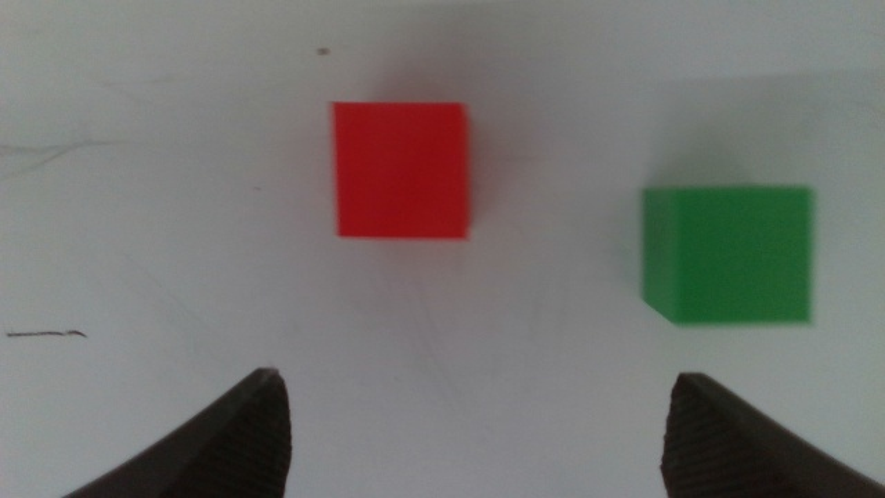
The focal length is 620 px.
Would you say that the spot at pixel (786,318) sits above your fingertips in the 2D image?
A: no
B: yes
B
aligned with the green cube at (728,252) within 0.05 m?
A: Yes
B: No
B
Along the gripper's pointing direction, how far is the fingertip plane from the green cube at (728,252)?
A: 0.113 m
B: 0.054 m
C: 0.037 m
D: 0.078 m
A
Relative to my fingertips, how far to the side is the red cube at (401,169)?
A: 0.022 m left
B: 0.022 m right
A
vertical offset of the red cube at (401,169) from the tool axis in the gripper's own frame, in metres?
0.019 m up
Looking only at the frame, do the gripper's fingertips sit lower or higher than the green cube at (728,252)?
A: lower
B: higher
A
